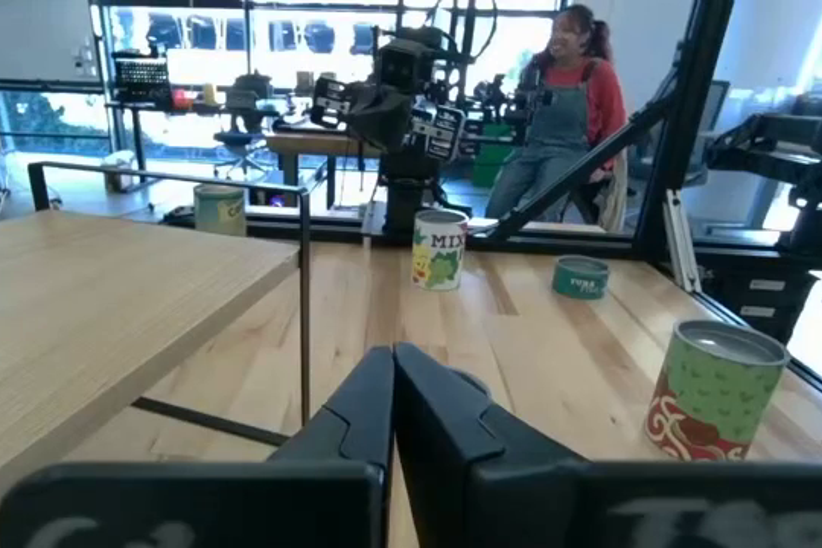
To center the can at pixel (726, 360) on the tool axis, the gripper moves 22.9 centimetres to the right and 9.6 centimetres down.
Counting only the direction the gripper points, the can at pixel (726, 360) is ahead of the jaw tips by 17.5 centimetres.
